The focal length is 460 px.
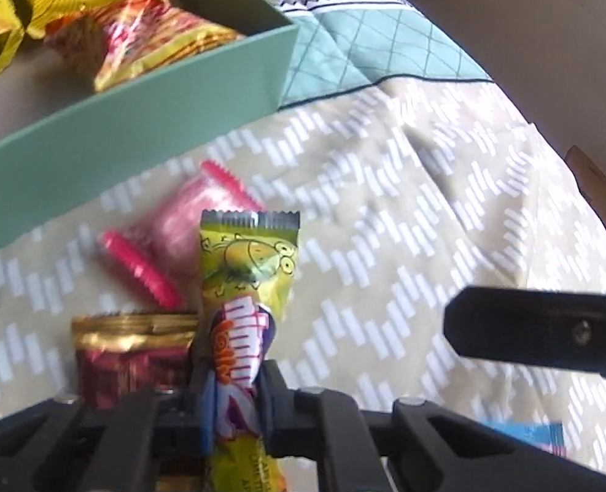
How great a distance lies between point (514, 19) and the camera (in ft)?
3.31

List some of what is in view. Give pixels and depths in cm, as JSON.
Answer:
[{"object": "red-yellow bag", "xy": [156, 33], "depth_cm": 18.6}, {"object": "patterned cloth", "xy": [414, 186], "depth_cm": 24.1}, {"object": "yellow-green candy stick", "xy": [248, 272], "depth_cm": 15.4}]

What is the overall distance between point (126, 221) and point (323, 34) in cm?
18.8

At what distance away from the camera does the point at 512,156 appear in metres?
0.27

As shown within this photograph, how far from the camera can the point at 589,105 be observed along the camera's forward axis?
0.96 metres

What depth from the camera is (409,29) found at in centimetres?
32.1

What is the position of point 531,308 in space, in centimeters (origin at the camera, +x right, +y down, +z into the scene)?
(5.7, 1.5, 10.3)

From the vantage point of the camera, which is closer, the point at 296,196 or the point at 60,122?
the point at 60,122

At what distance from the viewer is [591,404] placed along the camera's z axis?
0.21 meters

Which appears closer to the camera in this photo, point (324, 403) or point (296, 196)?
point (324, 403)

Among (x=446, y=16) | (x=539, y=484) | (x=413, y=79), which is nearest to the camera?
(x=539, y=484)

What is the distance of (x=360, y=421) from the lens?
9.1 centimetres

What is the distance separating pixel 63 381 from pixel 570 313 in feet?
0.56

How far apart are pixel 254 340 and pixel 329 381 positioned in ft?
0.17

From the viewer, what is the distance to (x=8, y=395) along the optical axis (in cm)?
14.2

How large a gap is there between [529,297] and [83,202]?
0.591 ft

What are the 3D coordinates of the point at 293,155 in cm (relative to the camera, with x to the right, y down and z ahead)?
(-0.4, -4.6, 23.1)

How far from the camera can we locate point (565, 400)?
203mm
